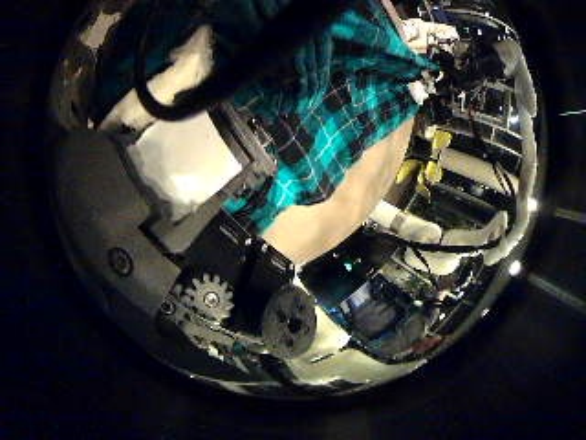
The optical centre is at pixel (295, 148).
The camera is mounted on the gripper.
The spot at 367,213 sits 0.393 metres from the camera.
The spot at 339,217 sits 0.317 metres from the camera.
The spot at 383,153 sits 0.347 metres from the camera.
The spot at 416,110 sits 0.333 metres from the camera.
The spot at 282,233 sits 0.240 metres from the camera.
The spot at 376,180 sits 0.364 metres from the camera.
